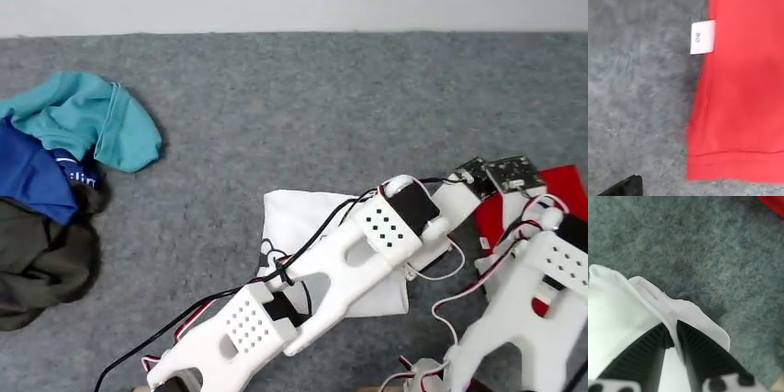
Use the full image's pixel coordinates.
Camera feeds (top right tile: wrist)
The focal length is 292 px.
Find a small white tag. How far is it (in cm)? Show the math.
Pixel: (702, 37)
Edges: (702, 21), (702, 53)
Span in the image = 53 - 21 = 32 px
Physical span: about 1.5 cm
Distance from the camera = focal length * physical span / span in the image = 292 * 1.5 / 32 = 13.7 cm
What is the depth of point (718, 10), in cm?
14.3
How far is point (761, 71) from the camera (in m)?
0.157
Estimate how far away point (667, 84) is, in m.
0.178
